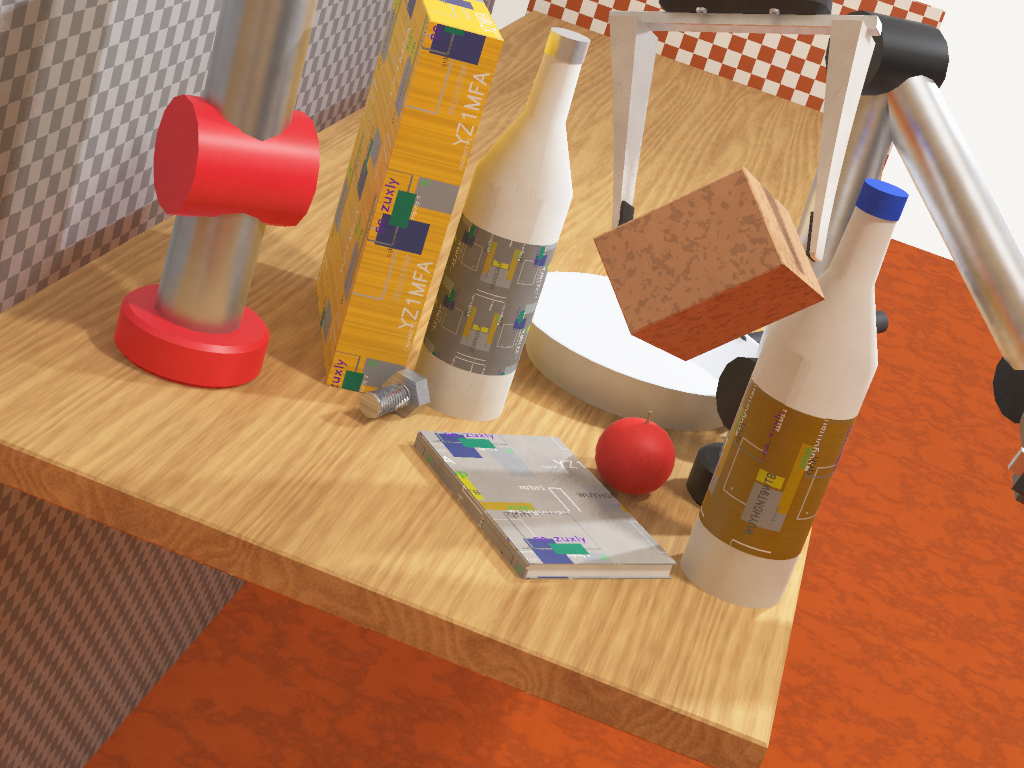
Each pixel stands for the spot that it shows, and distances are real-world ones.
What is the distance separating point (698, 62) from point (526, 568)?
6.149 ft

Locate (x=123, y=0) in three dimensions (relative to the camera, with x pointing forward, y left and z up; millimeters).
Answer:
(1508, 325, 320)

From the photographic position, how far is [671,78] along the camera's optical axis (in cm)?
278.9

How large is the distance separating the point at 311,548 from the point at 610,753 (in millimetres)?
1589

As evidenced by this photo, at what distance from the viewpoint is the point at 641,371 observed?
1589mm

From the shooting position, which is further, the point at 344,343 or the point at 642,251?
the point at 344,343

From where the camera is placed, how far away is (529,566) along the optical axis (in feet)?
3.89

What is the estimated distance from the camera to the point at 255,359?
1.32m

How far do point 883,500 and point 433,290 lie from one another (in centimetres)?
239.2

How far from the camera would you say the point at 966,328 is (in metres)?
5.20

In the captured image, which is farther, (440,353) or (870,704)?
(870,704)

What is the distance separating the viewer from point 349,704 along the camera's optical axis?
2560mm

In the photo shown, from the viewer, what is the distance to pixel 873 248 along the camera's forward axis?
116.9 cm

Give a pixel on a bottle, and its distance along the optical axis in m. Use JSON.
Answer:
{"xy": [794, 421], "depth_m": 1.193}

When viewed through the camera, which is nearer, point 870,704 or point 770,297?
point 770,297

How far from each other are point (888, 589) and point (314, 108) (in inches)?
68.53

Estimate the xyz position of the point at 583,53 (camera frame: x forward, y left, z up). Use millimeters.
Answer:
(1310, -52, 240)

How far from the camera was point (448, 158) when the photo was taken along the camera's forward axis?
4.297 feet
